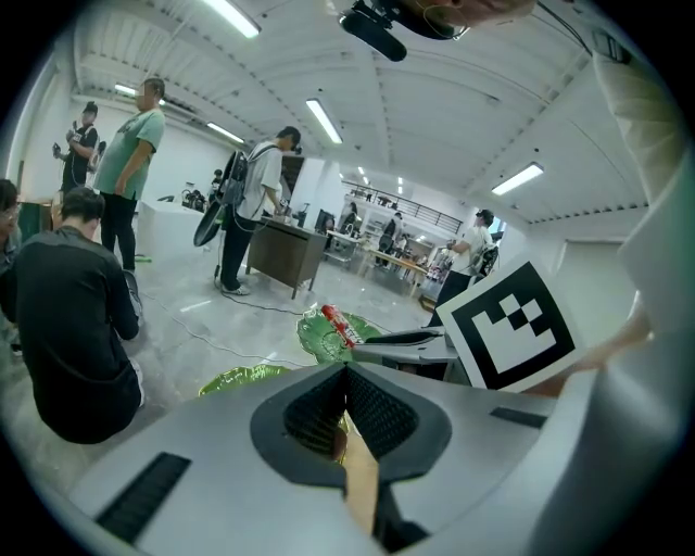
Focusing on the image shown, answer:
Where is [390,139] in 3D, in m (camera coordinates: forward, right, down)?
(2.397, 0.833, -2.580)

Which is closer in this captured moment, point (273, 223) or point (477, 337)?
point (477, 337)

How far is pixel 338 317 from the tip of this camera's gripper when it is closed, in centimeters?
11.6

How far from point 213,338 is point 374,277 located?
3520 mm

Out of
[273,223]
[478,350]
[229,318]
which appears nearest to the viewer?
[478,350]

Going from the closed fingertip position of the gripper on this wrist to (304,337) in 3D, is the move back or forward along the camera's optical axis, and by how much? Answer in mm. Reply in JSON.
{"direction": "forward", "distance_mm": 121}

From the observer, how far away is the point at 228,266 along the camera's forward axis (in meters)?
1.359

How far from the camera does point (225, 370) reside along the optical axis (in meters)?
0.733

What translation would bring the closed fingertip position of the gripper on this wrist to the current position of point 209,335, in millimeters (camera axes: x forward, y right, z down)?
(779, -917, 312)

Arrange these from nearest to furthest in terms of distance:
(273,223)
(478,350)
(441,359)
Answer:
(478,350), (441,359), (273,223)

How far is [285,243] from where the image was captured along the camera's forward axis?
5.471 ft

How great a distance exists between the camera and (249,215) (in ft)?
4.050

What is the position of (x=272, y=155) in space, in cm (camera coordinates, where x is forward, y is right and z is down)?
(108.6, -59.2, -102.0)

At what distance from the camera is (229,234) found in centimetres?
126.4

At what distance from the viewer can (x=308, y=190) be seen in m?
4.178

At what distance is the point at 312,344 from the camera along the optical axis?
22.2 centimetres

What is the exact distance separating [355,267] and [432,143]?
3015 mm

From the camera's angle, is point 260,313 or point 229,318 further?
point 260,313

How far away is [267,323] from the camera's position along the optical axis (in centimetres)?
126.4

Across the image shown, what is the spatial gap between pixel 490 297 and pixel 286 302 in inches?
69.18

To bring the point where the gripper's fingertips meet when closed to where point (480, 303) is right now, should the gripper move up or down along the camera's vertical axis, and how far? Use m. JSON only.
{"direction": "up", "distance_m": 0.041}

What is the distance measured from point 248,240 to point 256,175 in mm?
579

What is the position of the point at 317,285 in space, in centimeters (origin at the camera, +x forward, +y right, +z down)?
(243.1, -40.5, 6.7)

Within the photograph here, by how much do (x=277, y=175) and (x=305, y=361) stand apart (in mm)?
1477

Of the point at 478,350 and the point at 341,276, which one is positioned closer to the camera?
the point at 478,350

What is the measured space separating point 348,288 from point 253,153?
222.8cm

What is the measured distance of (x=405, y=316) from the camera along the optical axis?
2455mm
